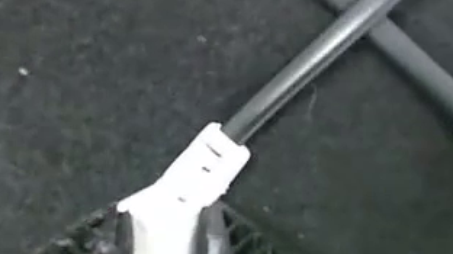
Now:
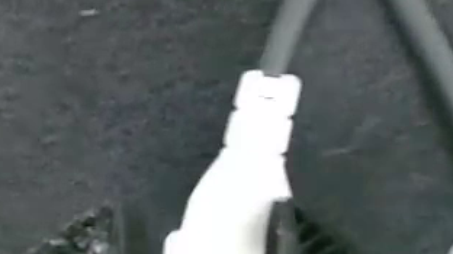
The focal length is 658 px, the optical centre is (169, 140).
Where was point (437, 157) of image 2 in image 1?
[414, 115]
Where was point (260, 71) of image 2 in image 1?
moved
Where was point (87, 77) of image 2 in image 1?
[45, 132]
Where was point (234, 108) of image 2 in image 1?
moved
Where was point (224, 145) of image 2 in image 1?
moved
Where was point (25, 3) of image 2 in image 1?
out of view
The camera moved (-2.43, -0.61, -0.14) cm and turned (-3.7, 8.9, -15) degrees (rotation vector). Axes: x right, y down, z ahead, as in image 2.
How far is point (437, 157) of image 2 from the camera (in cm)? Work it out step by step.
Same point in image 1: (414, 115)
Lens distortion: small
Corrected for the turn = (414, 115) rotated by (3.7, -8.9, 15) degrees = (308, 123)
Shift in x = 308 - 437 = -129 px
Pixels from centre = 308 - 169 = 139 px
Depth = (focal length * move right - pixels from centre * move ahead) / shift = (658 * (-2.43) - 139 * (-0.14)) / (-129) = (-1598.94 - (-19.46)) / (-129) = -1579.48 / (-129) = 12.2 cm
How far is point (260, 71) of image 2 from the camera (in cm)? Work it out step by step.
Same point in image 1: it moved, so can't triangulate
Depth: about 11.5 cm
